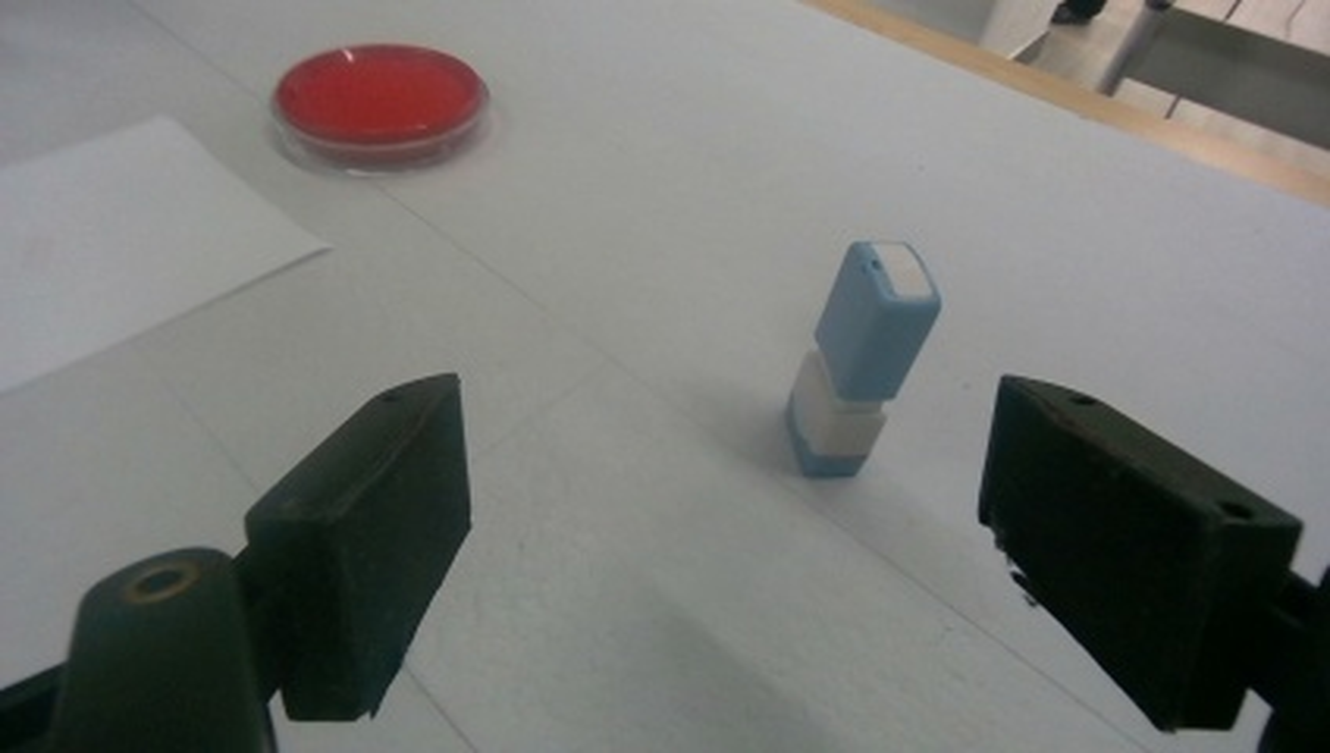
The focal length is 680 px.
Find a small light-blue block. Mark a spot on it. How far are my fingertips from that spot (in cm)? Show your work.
Where the fingertips would meet: pixel (717, 415), depth ~ 11.2 cm
Small light-blue block: pixel (883, 305), depth ~ 13.8 cm
Forward = object depth - fingertip depth = 13.8 - 11.2 = 2.6 cm
Right of the fingertips ~ 3.6 cm
Down from the fingertips ~ -2.1 cm
Straight-line distance = sqrt(forward**2 + right**2 + down**2) = sqrt(2.6**2 + 3.6**2 + (-2.1)**2) = 4.9 cm
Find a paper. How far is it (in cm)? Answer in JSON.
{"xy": [139, 230], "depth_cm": 21.7}
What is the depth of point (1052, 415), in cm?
8.3
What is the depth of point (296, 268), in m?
0.213
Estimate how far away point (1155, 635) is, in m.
0.068
